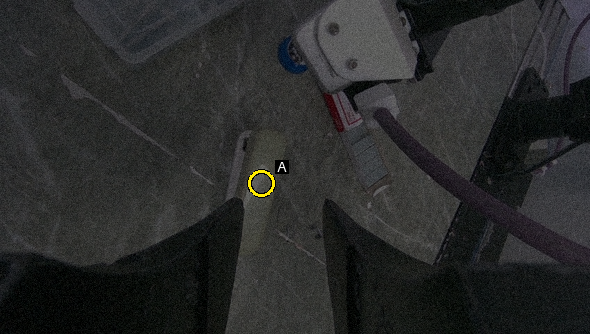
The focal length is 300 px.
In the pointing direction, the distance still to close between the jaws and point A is 59 mm.
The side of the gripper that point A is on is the left.
